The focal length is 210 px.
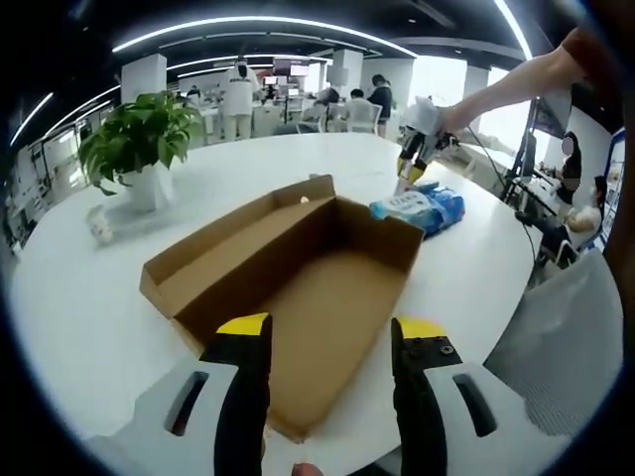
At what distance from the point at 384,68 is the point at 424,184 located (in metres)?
6.720

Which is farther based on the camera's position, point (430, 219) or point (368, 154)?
point (368, 154)

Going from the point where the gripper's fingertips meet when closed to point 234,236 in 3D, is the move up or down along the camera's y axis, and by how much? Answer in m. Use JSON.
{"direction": "up", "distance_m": 0.039}

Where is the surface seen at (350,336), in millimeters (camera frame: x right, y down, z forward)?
(30, 132, 236)

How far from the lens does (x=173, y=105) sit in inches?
13.88

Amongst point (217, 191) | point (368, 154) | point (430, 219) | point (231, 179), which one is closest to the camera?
point (430, 219)

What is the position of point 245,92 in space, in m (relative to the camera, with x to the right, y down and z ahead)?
(-1.022, -1.738, 2.105)

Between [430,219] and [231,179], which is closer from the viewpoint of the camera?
[430,219]

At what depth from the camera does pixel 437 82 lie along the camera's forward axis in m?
3.909

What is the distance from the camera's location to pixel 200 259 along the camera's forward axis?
0.924 feet

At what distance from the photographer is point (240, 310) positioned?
22.8 centimetres

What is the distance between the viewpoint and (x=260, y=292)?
254mm

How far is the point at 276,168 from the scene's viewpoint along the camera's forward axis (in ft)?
2.120

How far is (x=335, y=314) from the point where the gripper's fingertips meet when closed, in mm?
150

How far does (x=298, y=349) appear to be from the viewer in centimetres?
21.7

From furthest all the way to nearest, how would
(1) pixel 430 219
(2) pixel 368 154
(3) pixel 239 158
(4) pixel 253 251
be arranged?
1. (2) pixel 368 154
2. (3) pixel 239 158
3. (1) pixel 430 219
4. (4) pixel 253 251

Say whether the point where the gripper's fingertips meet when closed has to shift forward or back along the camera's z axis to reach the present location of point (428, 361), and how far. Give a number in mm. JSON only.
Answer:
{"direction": "back", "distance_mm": 59}

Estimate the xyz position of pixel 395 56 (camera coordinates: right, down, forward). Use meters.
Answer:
(2.056, -5.178, 4.394)

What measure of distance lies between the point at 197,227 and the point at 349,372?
0.385 meters

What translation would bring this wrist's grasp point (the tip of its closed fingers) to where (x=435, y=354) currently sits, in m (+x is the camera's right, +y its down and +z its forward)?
(0.049, 0.003, -0.055)

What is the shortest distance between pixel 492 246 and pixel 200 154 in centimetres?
111.4

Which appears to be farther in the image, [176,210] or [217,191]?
[217,191]

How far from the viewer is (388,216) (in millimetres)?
304

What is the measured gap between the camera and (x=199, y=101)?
12.787ft

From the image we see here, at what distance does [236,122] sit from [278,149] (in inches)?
84.45

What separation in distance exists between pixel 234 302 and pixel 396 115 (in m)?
4.857

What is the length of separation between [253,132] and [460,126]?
10.081ft
